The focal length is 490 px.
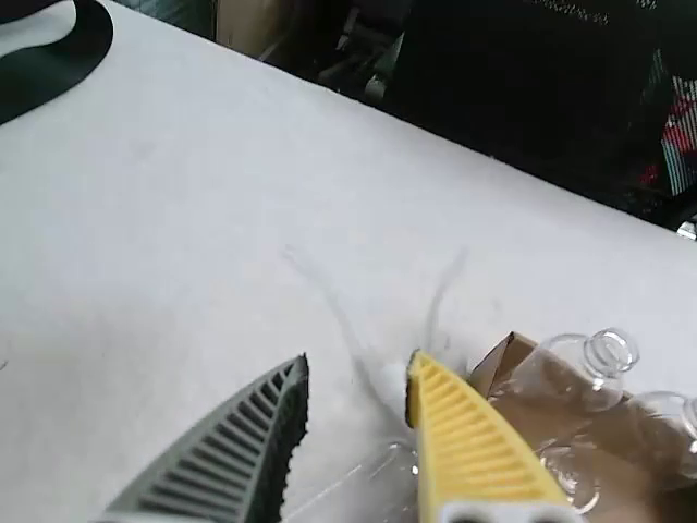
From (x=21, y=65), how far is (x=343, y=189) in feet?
0.702

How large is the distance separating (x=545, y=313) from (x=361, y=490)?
17.1 cm

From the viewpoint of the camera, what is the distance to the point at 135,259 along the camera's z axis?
0.269 metres

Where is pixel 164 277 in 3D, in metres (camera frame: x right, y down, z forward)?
(-0.095, 0.011, 0.270)

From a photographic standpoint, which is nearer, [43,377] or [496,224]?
[43,377]

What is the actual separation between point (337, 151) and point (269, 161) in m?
0.048

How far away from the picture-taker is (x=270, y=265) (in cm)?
29.2

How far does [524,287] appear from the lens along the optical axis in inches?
13.33

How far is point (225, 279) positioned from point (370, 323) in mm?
88

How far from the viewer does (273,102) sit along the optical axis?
1.128ft

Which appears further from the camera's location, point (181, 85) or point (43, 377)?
point (181, 85)

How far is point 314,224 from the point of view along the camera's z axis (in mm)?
312

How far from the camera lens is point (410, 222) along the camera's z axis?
1.102ft

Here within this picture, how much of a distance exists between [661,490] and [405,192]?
0.234 meters

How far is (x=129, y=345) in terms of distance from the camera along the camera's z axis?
246mm

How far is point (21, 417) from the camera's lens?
0.215 m

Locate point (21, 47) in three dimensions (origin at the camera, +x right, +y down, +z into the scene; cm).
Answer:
(-20.2, -13.4, 31.5)

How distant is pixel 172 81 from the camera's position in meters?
0.325

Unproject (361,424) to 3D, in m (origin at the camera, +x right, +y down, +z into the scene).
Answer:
(0.012, 0.088, 0.262)

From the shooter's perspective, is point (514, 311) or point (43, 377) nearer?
point (43, 377)

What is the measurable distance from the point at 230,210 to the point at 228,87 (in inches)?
3.75
